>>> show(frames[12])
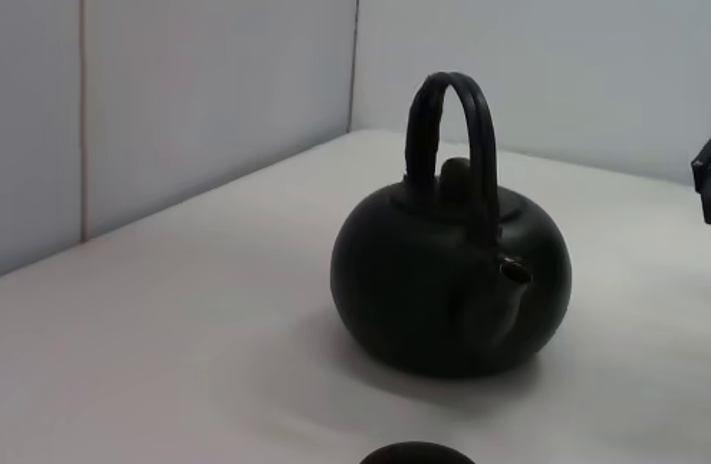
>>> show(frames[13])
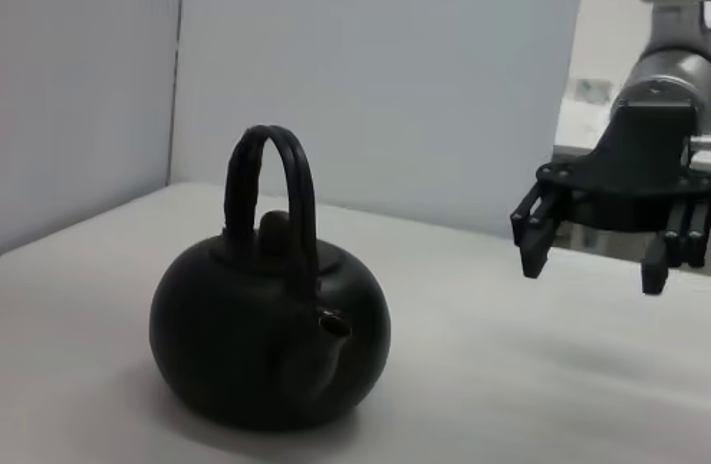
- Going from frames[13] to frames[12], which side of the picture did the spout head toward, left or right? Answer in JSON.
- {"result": "right"}
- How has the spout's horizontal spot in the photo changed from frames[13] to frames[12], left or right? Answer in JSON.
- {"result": "right"}
